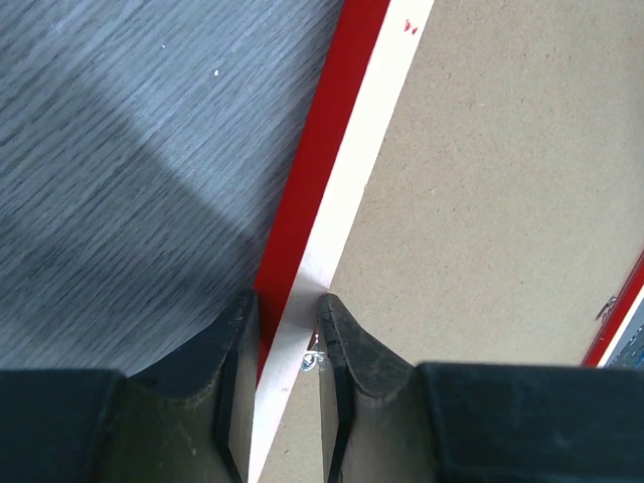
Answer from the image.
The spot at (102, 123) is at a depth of 10.4 centimeters.
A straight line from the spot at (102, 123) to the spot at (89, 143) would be 0.6 centimeters long.
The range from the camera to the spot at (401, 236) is 17.6 centimeters.
